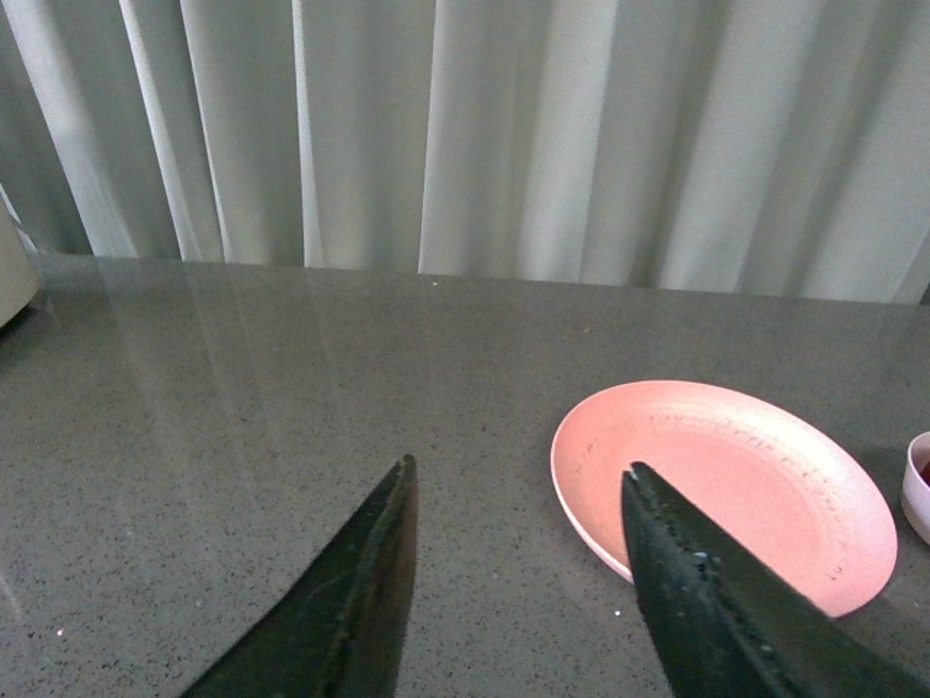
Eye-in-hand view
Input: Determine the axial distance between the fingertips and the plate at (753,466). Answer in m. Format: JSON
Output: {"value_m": 0.263}
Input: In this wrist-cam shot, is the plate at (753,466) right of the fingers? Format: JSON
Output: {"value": true}
